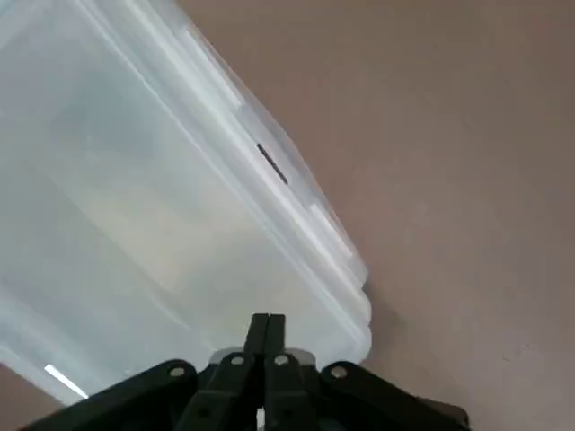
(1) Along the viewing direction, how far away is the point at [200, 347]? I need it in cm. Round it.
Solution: Roughly 31 cm from the viewpoint.
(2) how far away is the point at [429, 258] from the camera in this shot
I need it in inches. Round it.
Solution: Depth: 13 in.
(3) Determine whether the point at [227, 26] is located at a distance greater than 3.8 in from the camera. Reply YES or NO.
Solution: YES
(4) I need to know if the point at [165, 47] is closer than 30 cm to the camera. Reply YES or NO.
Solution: YES
